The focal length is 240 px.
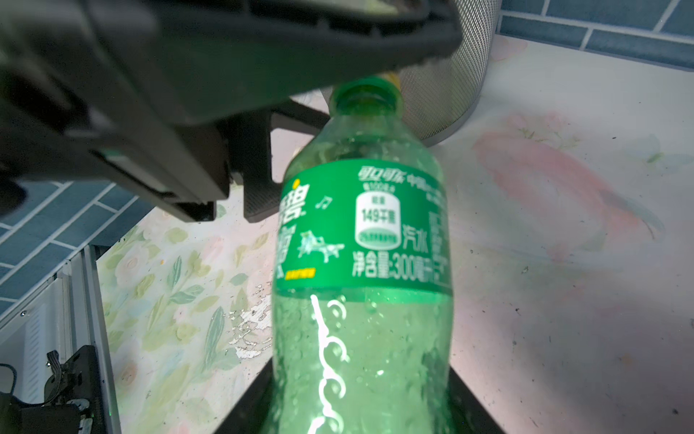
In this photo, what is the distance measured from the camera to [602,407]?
0.583 feet

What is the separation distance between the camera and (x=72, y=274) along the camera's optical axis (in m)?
0.437

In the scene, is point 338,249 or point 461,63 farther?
point 461,63

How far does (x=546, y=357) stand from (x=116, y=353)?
50.3 cm

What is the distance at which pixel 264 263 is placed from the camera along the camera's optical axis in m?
0.322

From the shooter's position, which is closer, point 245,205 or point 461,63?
point 245,205

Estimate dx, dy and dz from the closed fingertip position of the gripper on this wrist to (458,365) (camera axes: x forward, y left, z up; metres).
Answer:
(0.119, -0.093, -0.062)

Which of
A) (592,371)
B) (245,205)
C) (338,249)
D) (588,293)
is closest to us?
(338,249)

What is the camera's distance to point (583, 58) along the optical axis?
12.26 inches

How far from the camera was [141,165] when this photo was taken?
0.223 ft

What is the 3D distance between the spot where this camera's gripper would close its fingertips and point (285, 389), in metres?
0.044

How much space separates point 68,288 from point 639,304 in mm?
761

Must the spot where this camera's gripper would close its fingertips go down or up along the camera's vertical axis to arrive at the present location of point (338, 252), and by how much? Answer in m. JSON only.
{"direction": "up", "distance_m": 0.045}

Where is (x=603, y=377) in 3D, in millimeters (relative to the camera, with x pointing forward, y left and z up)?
(184, -189, -106)

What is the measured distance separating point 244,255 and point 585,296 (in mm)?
372

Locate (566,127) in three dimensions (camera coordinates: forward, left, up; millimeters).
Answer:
(280, -244, 107)

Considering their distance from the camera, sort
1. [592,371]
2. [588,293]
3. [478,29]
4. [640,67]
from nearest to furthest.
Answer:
[592,371], [588,293], [478,29], [640,67]

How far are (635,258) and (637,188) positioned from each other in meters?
0.070

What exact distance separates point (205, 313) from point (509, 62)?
52.5 centimetres

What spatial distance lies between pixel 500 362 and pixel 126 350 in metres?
0.450

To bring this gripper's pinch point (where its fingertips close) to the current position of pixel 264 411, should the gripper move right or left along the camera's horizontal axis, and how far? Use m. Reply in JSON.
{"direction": "left", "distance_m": 0.024}

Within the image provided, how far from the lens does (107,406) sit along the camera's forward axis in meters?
0.300

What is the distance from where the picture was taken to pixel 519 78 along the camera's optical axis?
1.079 feet

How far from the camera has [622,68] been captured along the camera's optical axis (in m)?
0.290

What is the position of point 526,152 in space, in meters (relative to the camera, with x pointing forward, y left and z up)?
(0.281, -0.199, 0.081)

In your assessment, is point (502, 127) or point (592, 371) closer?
point (592, 371)

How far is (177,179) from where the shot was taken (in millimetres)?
76
